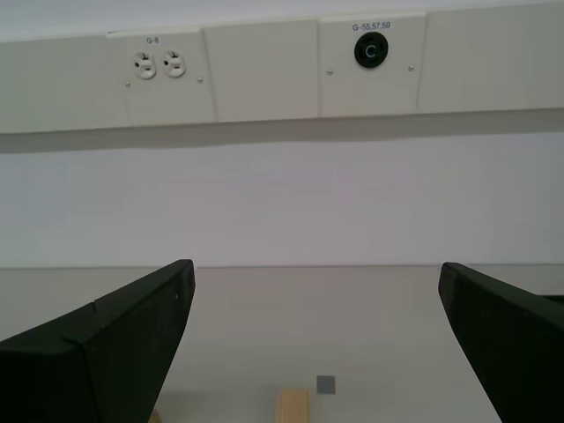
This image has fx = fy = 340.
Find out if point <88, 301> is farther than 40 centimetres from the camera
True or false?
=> True
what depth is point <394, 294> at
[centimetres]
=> 57.2 centimetres.
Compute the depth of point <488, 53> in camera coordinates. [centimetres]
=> Somewhere near 40.2 centimetres.
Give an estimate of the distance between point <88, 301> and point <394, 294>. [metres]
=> They're about 0.531 metres apart.
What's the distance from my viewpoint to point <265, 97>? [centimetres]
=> Around 44.0 centimetres.
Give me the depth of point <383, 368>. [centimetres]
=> Somewhere near 46.5 centimetres.
